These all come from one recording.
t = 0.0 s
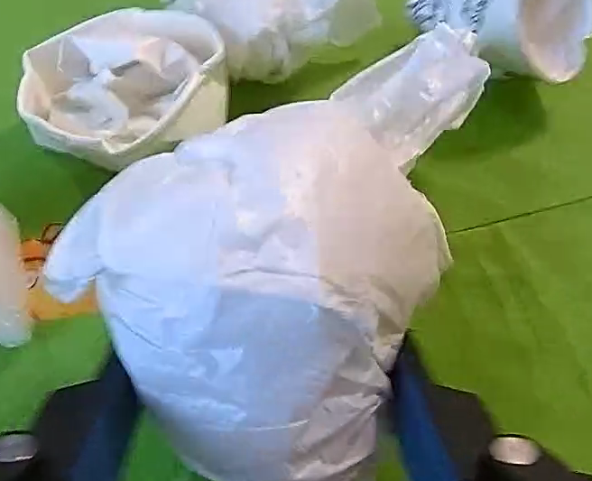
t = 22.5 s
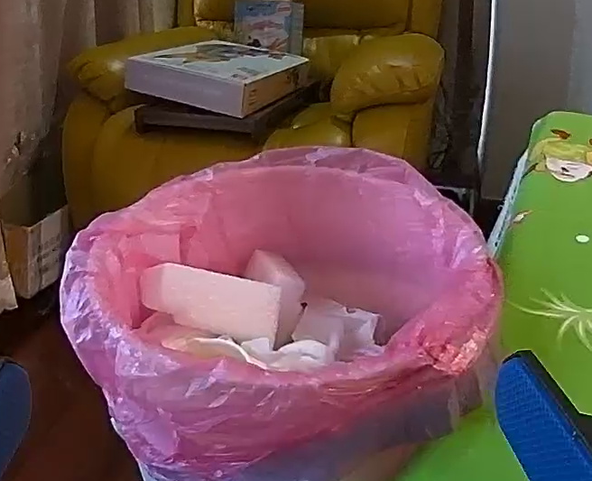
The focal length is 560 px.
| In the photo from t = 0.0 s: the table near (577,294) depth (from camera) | 5.6 inches |
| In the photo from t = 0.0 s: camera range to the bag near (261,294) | 3.1 inches |
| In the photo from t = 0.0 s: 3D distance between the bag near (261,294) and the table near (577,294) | 4.2 inches |
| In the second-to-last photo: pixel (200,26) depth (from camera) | 6.9 inches |
